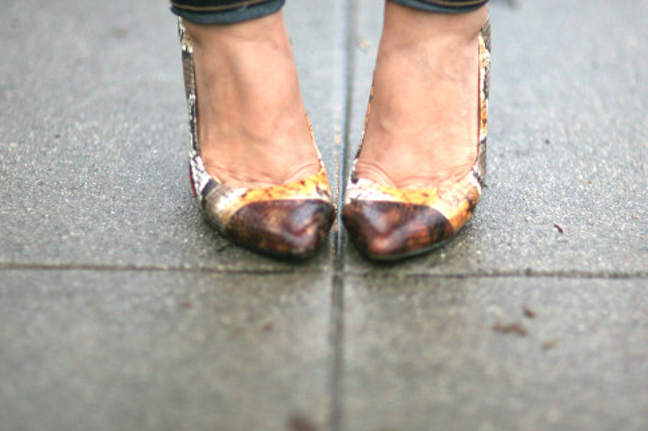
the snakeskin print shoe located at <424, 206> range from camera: 879 mm
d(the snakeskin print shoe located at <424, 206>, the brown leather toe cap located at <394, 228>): 32 mm
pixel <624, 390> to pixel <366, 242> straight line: 204 mm
